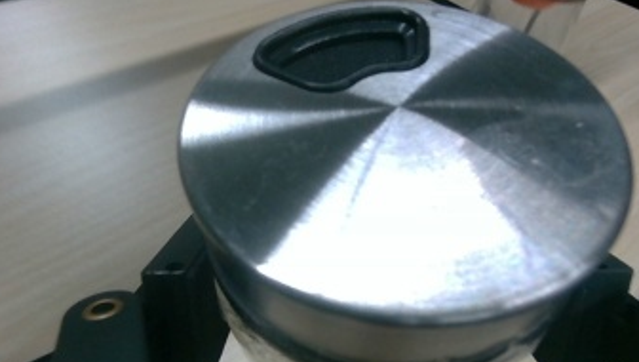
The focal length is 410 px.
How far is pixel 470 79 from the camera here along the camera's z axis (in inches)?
2.85

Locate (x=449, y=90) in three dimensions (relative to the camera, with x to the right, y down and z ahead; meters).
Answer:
(0.023, -0.016, 0.071)

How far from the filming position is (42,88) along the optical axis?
356 mm

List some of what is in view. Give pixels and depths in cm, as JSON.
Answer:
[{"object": "brushed-metal lid", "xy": [402, 153], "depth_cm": 6.4}]

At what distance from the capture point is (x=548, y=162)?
6.1cm

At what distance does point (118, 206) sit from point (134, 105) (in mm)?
108

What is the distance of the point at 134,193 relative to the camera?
0.922 feet

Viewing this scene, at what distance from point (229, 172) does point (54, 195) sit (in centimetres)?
27.0

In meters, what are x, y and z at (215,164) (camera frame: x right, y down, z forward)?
(-0.016, -0.002, 0.064)

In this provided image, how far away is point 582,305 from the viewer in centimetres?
7.3

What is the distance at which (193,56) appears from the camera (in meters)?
0.40

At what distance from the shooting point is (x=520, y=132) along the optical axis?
0.213 ft

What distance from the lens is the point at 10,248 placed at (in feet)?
0.82

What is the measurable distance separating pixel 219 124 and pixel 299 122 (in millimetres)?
13

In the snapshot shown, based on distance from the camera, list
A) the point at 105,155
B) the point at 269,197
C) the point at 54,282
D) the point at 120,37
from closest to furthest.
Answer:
the point at 269,197, the point at 54,282, the point at 105,155, the point at 120,37

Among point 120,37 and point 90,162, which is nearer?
point 90,162

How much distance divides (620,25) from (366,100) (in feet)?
1.86

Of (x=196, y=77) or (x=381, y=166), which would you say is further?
(x=196, y=77)
